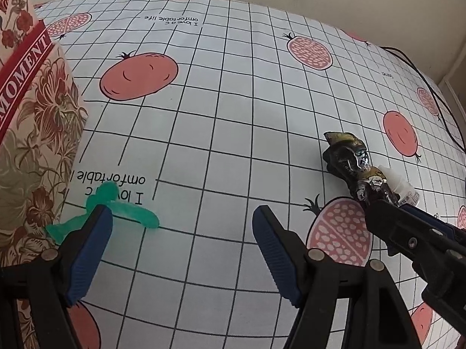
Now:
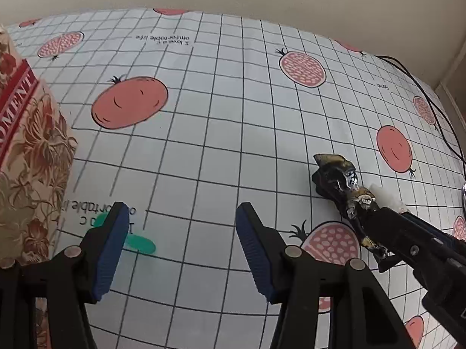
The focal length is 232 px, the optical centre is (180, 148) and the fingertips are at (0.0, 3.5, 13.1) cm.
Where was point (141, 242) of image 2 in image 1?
[147, 218]
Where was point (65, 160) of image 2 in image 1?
[75, 130]
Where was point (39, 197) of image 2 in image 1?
[47, 164]
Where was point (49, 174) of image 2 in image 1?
[58, 142]
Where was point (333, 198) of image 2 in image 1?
[343, 177]
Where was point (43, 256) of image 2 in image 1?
[46, 230]
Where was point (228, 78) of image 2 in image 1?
[237, 57]
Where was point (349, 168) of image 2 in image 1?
[359, 148]
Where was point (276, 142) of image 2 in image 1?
[286, 117]
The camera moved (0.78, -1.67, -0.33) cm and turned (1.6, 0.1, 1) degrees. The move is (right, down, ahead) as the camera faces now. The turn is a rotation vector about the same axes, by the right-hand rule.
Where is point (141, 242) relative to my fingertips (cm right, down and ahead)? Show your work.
In image 1: (147, 218)
Lens distortion: too large to triangulate
Depth: about 13.9 cm
Right of the camera: about -2.6 cm
Down from the camera: about 6.1 cm
Offset = (right, down, depth) - fingertips = (-2.6, 6.1, 13.9) - (0.0, 3.5, 13.1) = (-2.6, 2.6, 0.8) cm
If I closed now, would that point be between the fingertips? no
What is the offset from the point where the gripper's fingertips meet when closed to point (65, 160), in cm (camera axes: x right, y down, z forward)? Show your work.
In image 1: (75, 130)
Lens distortion: too large to triangulate
Depth: about 15.5 cm
Right of the camera: about -8.5 cm
Down from the camera: about 0.9 cm
Offset = (right, down, depth) - fingertips = (-8.5, 0.9, 15.5) - (0.0, 3.5, 13.1) = (-8.5, -2.6, 2.4) cm
If I closed now, would that point be between the fingertips? no
